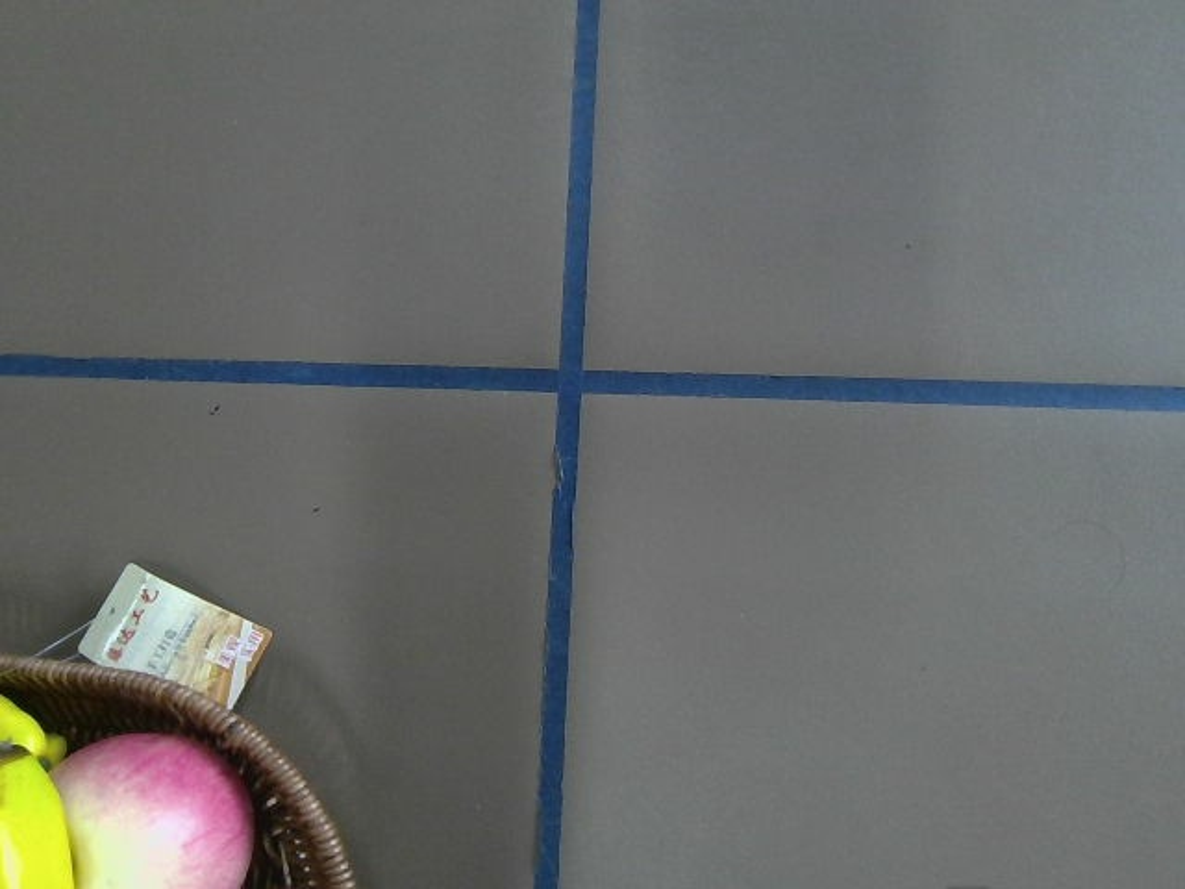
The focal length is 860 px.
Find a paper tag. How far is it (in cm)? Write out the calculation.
Pixel: (154, 628)
Edges: (102, 607), (247, 677)
Span in the image = sqrt((247 - 102)**2 + (677 - 607)**2) = 161 px
True span ~ 7.1 cm
Distance = focal length * true span / span in the image = 860 * 7.1 / 161 = 37.9 cm
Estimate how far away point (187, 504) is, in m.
0.382
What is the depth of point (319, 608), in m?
0.374
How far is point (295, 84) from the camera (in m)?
0.389
